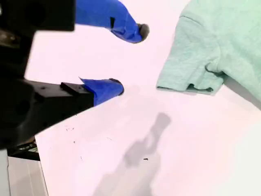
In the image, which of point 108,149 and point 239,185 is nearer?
point 239,185

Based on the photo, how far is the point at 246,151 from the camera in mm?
126

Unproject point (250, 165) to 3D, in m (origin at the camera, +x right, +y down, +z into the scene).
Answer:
(0.075, 0.053, 0.122)

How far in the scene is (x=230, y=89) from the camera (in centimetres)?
14.6

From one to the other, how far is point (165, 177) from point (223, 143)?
58mm

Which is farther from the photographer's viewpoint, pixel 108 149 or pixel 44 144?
pixel 44 144

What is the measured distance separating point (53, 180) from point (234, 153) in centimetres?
22.2

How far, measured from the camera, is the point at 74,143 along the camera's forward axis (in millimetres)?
237

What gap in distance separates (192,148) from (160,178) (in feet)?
0.129

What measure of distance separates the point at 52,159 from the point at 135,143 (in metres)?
0.147

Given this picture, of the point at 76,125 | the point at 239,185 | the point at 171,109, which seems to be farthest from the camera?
the point at 76,125

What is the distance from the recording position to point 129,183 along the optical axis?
16.7cm

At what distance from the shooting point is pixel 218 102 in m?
0.150

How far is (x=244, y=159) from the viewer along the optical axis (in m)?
0.125

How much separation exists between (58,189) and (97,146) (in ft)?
0.260

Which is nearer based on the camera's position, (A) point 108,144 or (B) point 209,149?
(B) point 209,149

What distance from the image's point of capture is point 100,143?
0.209 meters

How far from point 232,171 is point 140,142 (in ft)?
0.273

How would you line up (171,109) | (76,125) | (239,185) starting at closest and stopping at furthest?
(239,185) < (171,109) < (76,125)

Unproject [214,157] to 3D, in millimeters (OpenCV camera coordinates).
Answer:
(57, 53, 136)

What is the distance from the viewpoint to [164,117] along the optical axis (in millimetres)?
176

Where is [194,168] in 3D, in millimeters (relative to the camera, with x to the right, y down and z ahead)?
(43, 64, 142)

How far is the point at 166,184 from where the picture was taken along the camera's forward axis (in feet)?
0.488
